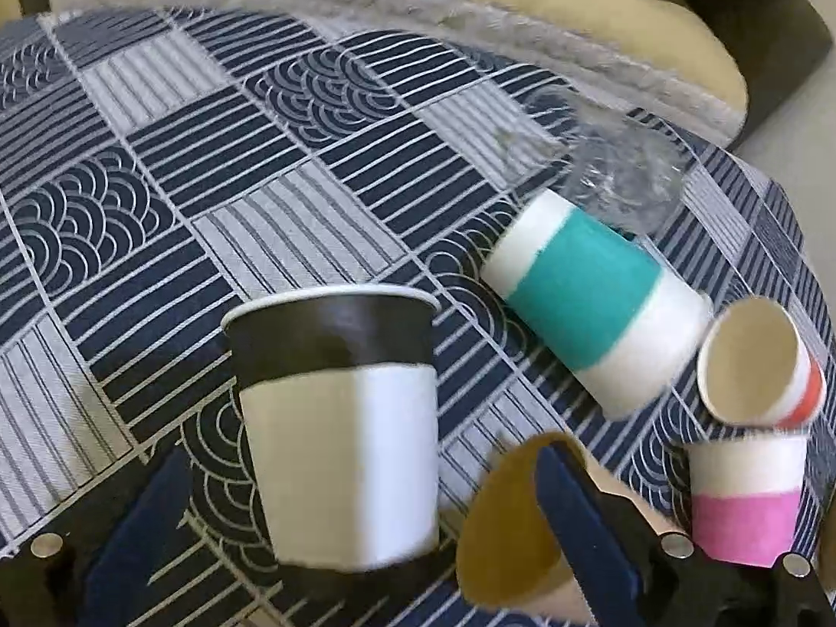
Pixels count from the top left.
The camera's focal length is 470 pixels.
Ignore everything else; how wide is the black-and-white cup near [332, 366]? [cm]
Around 5.8 cm
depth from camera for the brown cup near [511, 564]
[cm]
Around 14.6 cm
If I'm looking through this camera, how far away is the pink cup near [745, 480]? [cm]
Around 16.0 cm
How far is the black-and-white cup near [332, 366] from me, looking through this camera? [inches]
Around 5.0 in
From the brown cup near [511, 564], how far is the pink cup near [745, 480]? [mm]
Around 129 mm
